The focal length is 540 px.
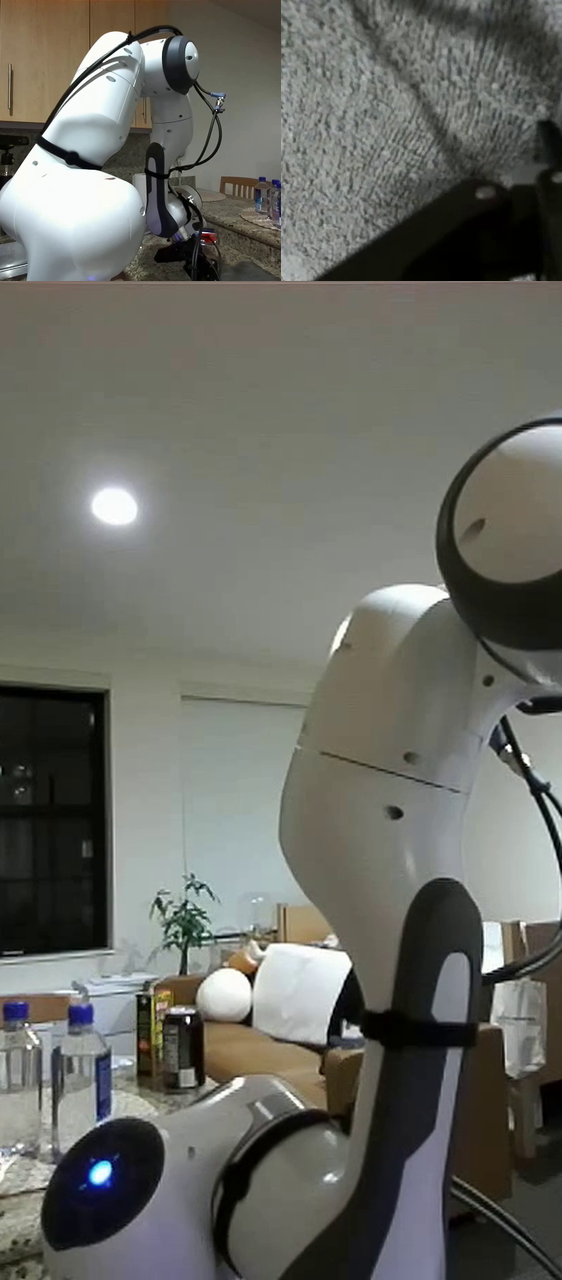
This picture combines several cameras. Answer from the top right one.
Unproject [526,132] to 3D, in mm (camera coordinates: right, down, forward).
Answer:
(33, -2, 165)

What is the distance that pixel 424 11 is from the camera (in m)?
0.156

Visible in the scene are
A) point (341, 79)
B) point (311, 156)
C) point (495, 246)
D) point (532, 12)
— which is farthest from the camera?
point (311, 156)

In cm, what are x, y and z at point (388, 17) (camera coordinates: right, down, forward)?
(-1.0, -3.8, 16.4)

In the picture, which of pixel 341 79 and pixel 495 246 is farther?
pixel 341 79

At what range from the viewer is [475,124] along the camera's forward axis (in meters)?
0.173

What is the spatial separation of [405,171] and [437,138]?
23 millimetres

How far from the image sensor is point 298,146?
0.733 ft

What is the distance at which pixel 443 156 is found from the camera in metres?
0.188

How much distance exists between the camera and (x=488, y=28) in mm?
149

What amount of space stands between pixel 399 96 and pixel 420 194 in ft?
0.140

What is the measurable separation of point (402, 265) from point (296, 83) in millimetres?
121

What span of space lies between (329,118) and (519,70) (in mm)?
82

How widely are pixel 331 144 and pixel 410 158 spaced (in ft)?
0.113

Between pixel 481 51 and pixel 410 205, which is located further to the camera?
pixel 410 205

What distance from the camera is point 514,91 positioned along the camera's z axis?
0.158 m

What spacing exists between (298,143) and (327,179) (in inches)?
0.72

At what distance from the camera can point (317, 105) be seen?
0.670 ft

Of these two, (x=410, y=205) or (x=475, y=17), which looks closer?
(x=475, y=17)

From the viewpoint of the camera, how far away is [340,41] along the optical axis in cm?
18.0

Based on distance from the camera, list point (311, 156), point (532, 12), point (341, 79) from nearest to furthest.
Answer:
point (532, 12), point (341, 79), point (311, 156)

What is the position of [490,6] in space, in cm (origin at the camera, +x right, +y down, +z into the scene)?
(1.9, -3.7, 14.5)

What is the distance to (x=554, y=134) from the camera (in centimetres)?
15.1
